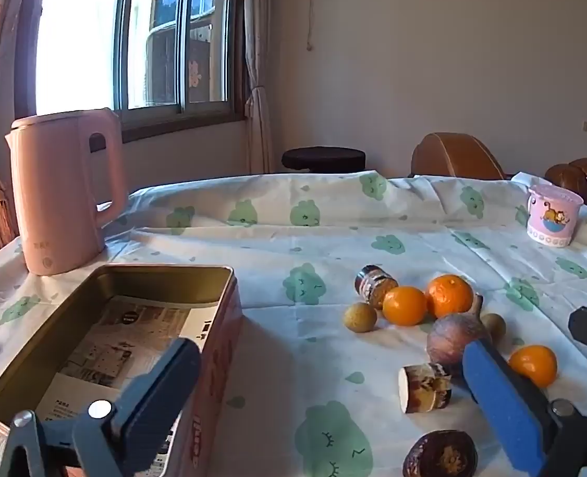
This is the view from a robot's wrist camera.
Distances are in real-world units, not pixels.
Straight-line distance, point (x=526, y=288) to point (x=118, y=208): 21.4 inches.
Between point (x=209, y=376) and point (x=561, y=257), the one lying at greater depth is point (x=561, y=257).
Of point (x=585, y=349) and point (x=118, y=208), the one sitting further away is point (x=118, y=208).
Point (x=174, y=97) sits 67.5 inches from the camera.
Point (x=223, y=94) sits 85.6 inches from the camera.
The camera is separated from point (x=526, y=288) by 11.3 inches.
